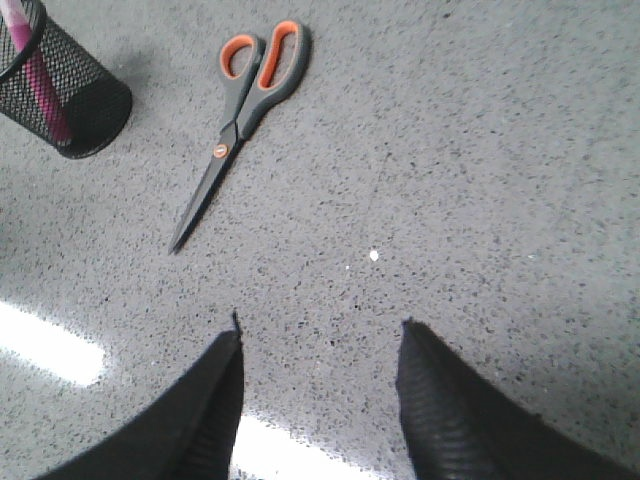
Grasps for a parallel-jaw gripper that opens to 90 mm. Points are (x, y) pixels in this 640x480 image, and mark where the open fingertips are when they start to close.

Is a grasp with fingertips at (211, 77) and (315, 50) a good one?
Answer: Yes

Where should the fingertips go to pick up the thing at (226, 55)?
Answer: [[211, 134], [271, 129]]

